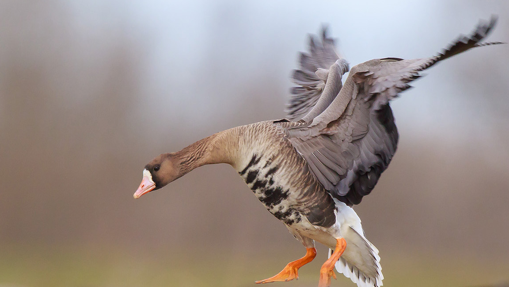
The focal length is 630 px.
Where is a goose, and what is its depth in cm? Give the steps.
Location: (319, 154)
Endpoints: (258, 281), (494, 16)
Apparent size = √((494 − 258)² + (281 − 16)²) = 355 px
Real size ≈ 73.0 cm
Depth = focal length × real size / apparent size = 630 × 73.0 / 355 = 129.5 cm
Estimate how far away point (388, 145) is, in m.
1.302
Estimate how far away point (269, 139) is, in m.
1.307
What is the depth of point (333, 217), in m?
1.318
